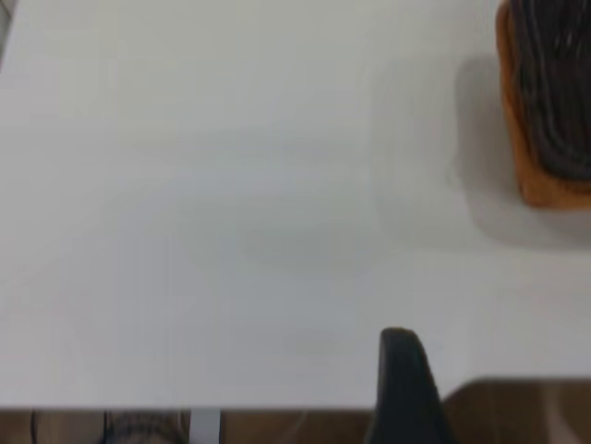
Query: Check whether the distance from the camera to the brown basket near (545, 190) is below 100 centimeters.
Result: Yes
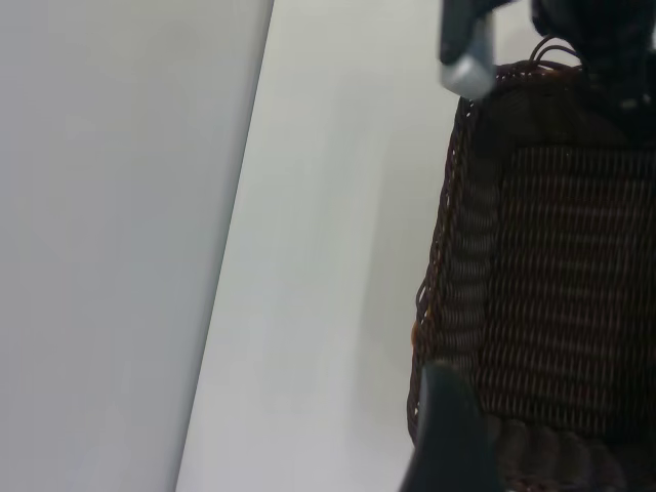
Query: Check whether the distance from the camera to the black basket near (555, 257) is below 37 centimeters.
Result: No
